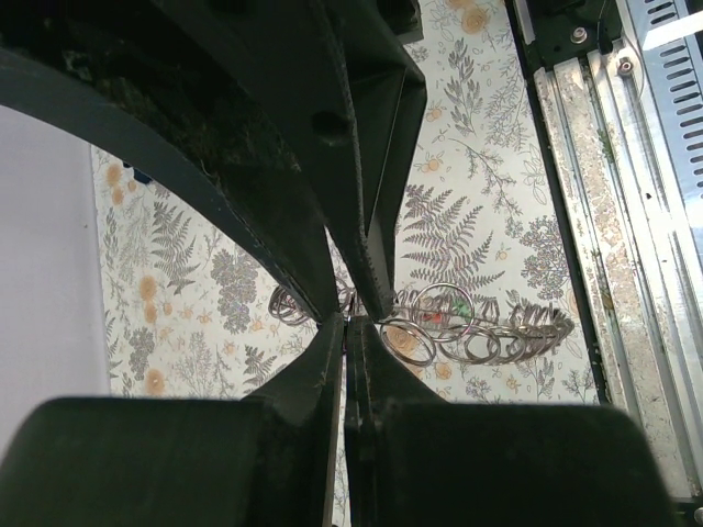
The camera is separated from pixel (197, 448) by 1.2 inches.
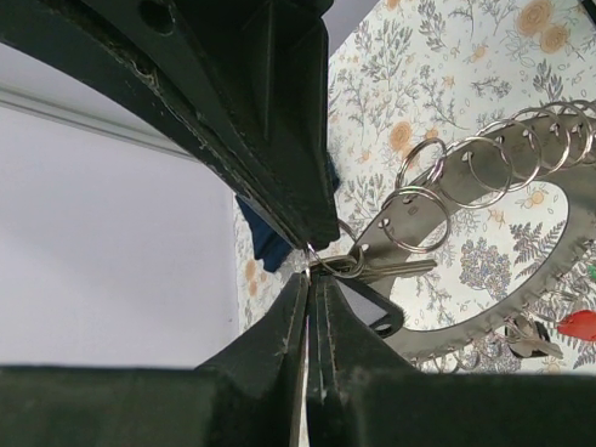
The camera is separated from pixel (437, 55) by 23.0 inches.
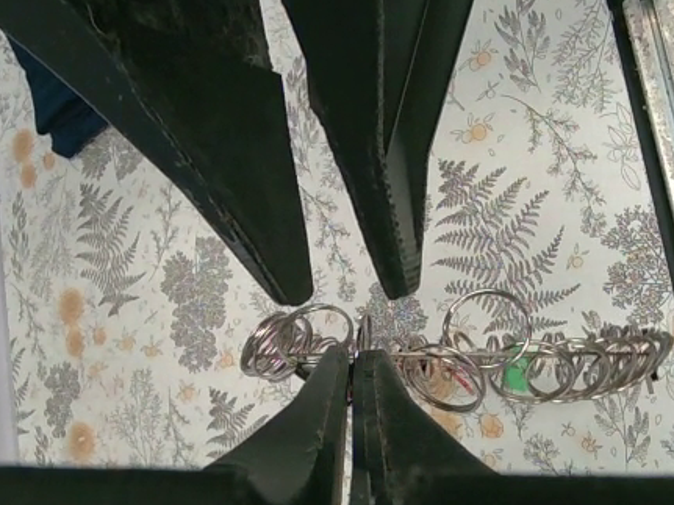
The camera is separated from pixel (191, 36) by 4.4 inches.
